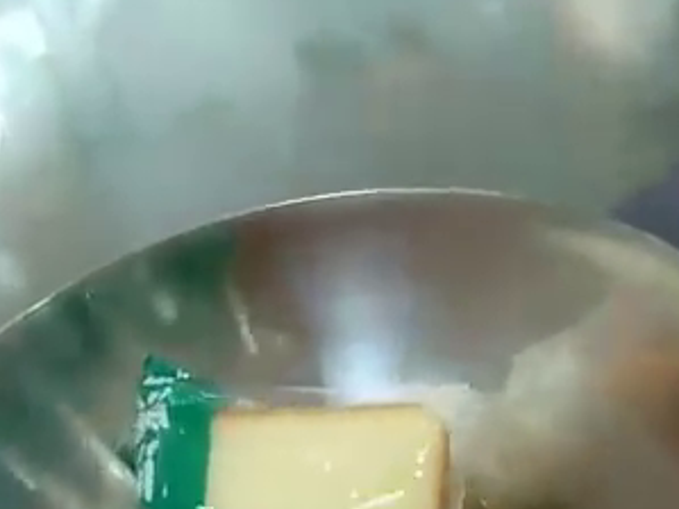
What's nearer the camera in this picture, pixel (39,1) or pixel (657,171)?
Pixel (39,1)
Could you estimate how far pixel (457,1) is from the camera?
Approx. 10.2 inches
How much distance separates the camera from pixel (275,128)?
Approx. 8.9 inches
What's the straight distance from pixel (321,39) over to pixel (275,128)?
Approx. 2.0 inches
